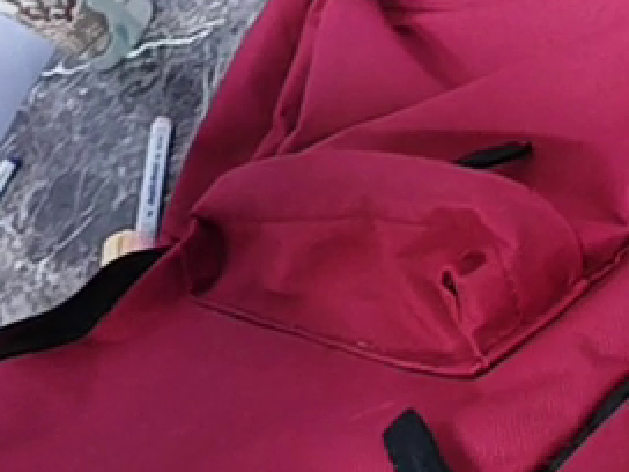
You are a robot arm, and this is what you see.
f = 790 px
Question: Looking at this photo, what's the depth of pixel column 114, row 417? Reply in plain English.
Answer: From the viewpoint of this photo, pixel column 114, row 417 is 9.7 in away.

Question: From where this photo was taken, how far away is pixel column 257, row 299? Reply in plain English.
Answer: The depth of pixel column 257, row 299 is 11.4 in.

Question: Distance from pixel column 280, row 128 to pixel column 366, row 52? Reply in plain English.
Answer: Between pixel column 366, row 52 and pixel column 280, row 128, the distance is 2.2 in.

Question: Pixel column 204, row 239 further away than pixel column 280, row 128? (yes/no)
Answer: no

Question: So how far is pixel column 204, row 239 from pixel column 502, row 12? Reply in plain English.
Answer: distance from pixel column 204, row 239 to pixel column 502, row 12 is roughly 6.3 in

Question: Taking depth into account, what's the distance between pixel column 509, row 288 and pixel column 257, row 299? Reply in plain English.
Answer: The vector from pixel column 509, row 288 to pixel column 257, row 299 has a length of 4.2 in.

Question: i need the depth for pixel column 366, row 52
Reply in plain English.
Answer: The range from the camera to pixel column 366, row 52 is 14.3 in.

Question: What distance separates pixel column 502, row 12 from the camera? Reply in plain English.
Answer: Pixel column 502, row 12 is at a depth of 13.0 in.

